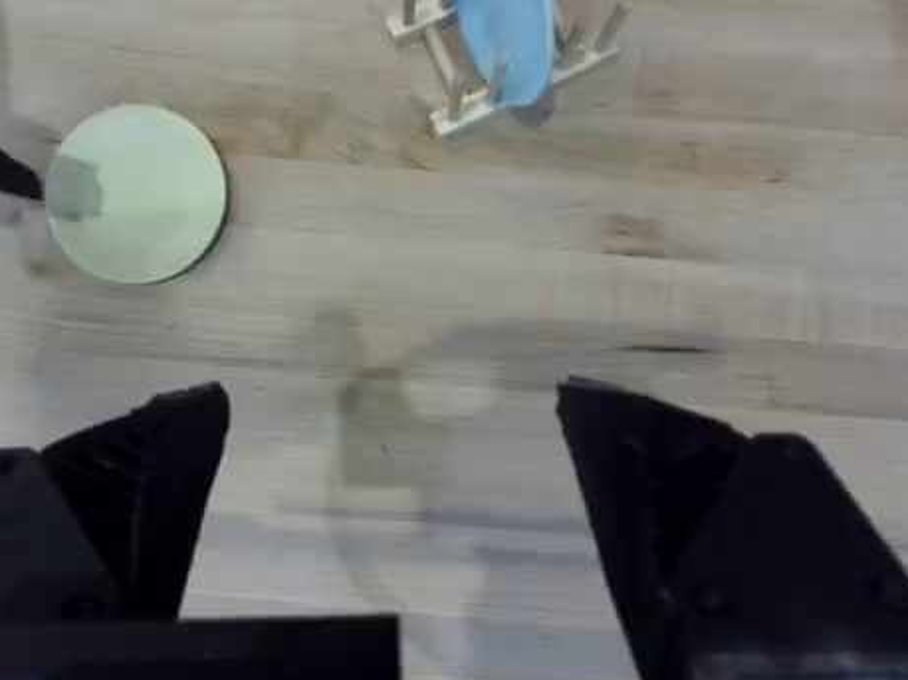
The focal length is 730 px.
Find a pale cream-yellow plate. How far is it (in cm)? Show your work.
Pixel: (137, 193)
Endpoints: (71, 130), (198, 258)
Size in the image = sqrt((198 - 71)**2 + (258 - 130)**2) = 180 px
Physical size ~ 11.8 cm
Depth = focal length * physical size / size in the image = 730 * 11.8 / 180 = 47.9 cm
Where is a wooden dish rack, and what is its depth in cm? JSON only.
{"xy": [456, 117], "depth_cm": 45.2}
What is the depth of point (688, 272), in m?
0.464
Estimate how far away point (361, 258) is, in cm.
46.6
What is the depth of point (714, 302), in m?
0.463
